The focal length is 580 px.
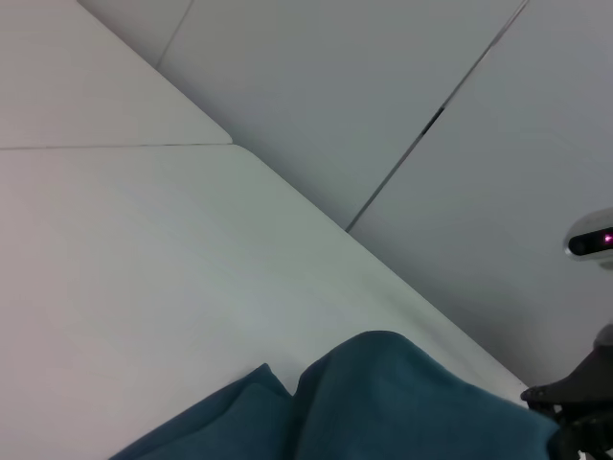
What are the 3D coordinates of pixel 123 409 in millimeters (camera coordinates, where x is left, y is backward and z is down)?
(99, -330, 99)

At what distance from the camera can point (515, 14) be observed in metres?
0.696

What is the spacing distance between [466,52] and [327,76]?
0.186m

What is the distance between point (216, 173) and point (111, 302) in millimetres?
323

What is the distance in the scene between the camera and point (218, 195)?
651mm

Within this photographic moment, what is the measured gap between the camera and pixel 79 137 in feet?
1.857

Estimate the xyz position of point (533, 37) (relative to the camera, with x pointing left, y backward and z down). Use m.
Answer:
(-0.275, -0.695, -0.232)

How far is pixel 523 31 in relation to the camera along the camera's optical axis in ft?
2.289

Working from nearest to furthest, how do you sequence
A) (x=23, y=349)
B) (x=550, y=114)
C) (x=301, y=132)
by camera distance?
1. (x=23, y=349)
2. (x=550, y=114)
3. (x=301, y=132)

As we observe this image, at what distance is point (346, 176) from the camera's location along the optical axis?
0.822 metres

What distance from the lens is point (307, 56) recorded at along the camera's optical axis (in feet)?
2.656

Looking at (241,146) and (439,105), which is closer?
(439,105)

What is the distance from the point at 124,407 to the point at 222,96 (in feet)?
2.041

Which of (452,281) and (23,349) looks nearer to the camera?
(23,349)

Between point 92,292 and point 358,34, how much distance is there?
53.3cm

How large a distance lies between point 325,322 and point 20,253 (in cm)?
27.6

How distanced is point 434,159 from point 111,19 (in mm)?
551

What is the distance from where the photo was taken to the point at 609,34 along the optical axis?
0.664m

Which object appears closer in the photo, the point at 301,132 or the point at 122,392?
the point at 122,392

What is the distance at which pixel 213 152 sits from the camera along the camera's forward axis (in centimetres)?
74.8

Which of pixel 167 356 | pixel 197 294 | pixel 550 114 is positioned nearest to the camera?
pixel 167 356

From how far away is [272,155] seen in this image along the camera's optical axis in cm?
86.1

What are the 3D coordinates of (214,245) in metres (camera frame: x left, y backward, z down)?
(0.081, -0.548, 0.011)
